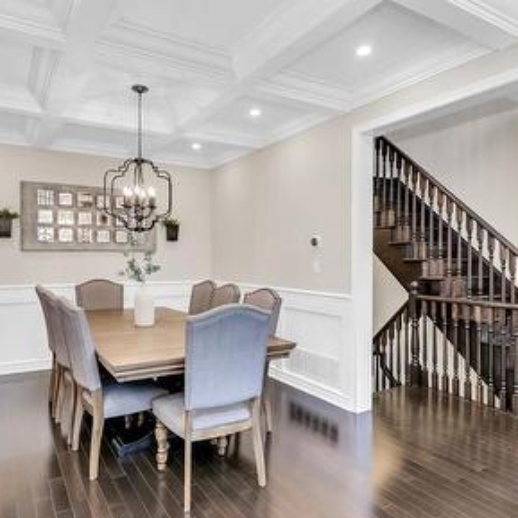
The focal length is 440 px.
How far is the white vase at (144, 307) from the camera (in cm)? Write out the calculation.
Edge pixels: (144, 283), (144, 327)
True span: about 36.1 cm
Span in pixels = 327 - 283 = 44 px
Depth = focal length * true span / span in pixels = 440 * 36.1 / 44 = 361.0 cm
